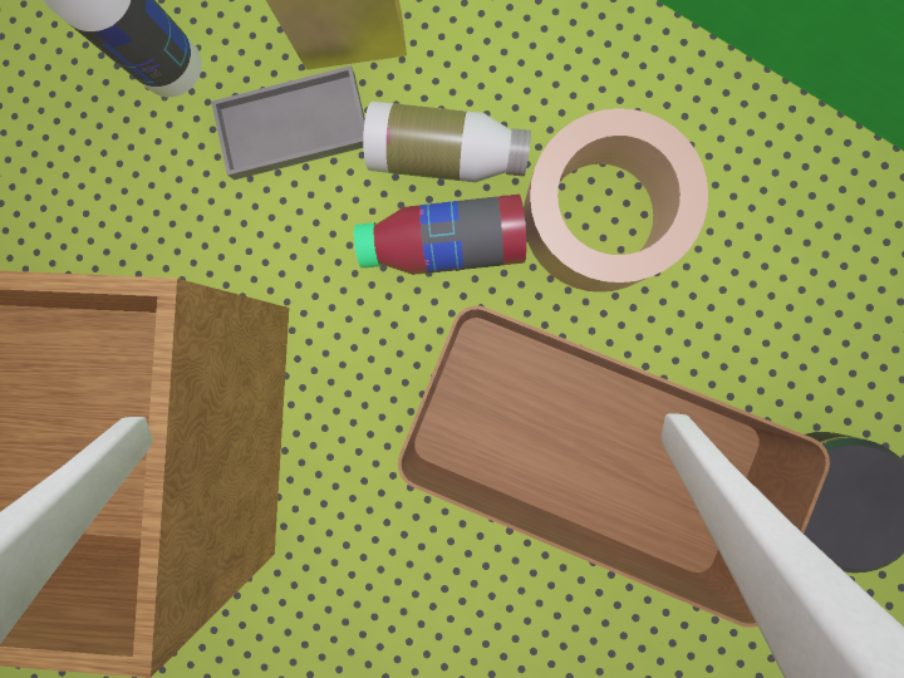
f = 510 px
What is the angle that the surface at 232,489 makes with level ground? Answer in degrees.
90 degrees
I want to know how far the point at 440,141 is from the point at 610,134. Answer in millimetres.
108 millimetres
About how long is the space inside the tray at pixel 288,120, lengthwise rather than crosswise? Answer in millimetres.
100 millimetres
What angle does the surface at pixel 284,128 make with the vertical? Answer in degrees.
90 degrees
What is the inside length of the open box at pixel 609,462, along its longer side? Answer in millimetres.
224 millimetres
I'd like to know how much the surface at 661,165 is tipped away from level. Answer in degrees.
90 degrees
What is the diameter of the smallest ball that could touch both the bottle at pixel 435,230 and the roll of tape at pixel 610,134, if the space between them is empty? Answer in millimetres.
5 millimetres
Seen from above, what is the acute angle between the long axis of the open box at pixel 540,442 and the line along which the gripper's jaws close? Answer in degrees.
22 degrees
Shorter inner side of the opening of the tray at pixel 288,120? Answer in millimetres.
50 millimetres
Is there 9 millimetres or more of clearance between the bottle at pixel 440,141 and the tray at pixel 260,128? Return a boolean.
false
